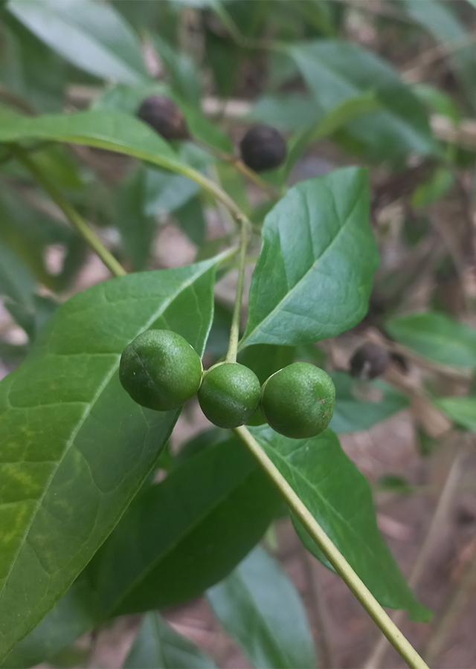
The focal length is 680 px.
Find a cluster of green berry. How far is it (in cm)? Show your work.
Position in the image: (226, 386)
Endpoints: (120, 363), (332, 410)
Size in the image = sqrt((332 - 120)^2 + (410 - 363)^2) = 217 px
Physical size ≈ 2.2 cm
Depth = focal length * physical size / size in the image = 680 * 2.2 / 217 = 6.9 cm
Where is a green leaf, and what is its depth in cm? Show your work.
Position in the image: (184, 532)
Endpoints: (99, 605), (258, 468)
Size in the image = sqrt((258 - 99)^2 + (605 - 468)^2) = 210 px
Physical size ≈ 3.3 cm
Depth = focal length * physical size / size in the image = 680 * 3.3 / 210 = 10.7 cm
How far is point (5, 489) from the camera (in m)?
0.073
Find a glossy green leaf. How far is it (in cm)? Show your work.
Position in the image: (341, 511)
Endpoints: (266, 426), (416, 619)
Size in the image = sqrt((416 - 266)^2 + (619 - 426)^2) = 244 px
Physical size ≈ 3.0 cm
Depth = focal length * physical size / size in the image = 680 * 3.0 / 244 = 8.4 cm
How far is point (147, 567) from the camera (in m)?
0.106
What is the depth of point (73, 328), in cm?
8.1
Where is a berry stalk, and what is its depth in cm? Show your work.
Position in the image: (239, 291)
Endpoints: (230, 361), (247, 218)
Size in the image = sqrt((247 - 230)^2 + (361 - 218)^2) = 144 px
Physical size ≈ 1.8 cm
Depth = focal length * physical size / size in the image = 680 * 1.8 / 144 = 8.5 cm
